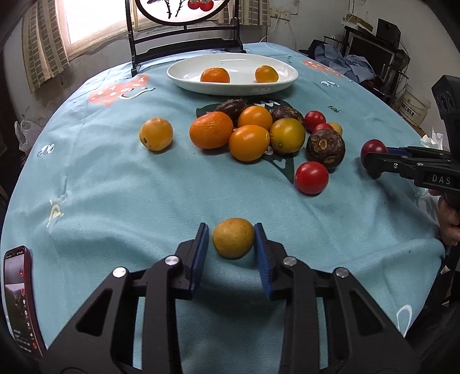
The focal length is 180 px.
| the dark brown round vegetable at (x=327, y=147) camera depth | 15 centimeters |
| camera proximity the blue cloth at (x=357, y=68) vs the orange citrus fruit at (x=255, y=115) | the orange citrus fruit |
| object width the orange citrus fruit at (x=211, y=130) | 4 centimeters |
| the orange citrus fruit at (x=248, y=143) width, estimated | 4 centimeters |
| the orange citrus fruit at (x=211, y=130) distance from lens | 16 centimeters |
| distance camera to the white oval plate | 32 centimeters |
